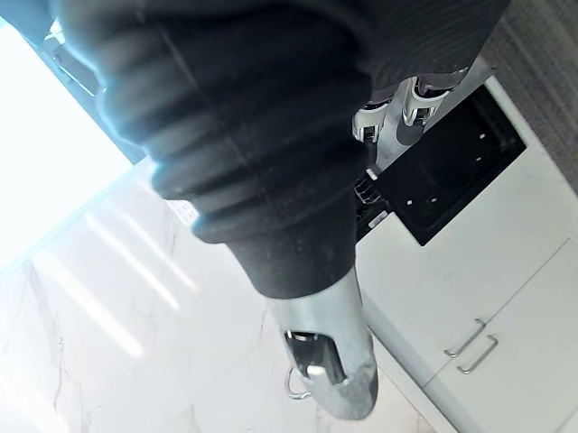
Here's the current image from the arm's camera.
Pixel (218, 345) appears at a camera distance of 34.7 in.
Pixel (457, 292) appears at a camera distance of 30.7 in.
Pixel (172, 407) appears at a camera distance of 33.9 in.
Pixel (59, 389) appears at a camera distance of 32.1 in.
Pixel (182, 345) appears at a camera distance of 34.1 in.
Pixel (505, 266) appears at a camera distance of 31.7 in.
